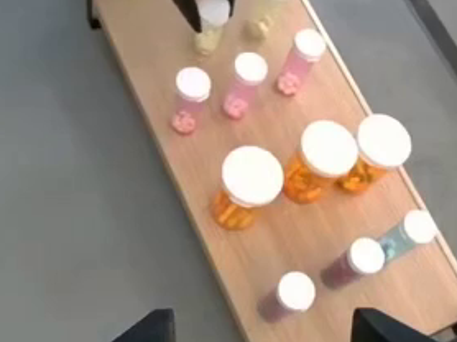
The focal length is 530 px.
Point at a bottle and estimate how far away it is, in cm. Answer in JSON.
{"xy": [324, 158], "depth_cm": 39.1}
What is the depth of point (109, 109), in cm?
49.5
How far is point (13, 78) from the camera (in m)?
0.48
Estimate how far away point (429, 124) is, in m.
1.61
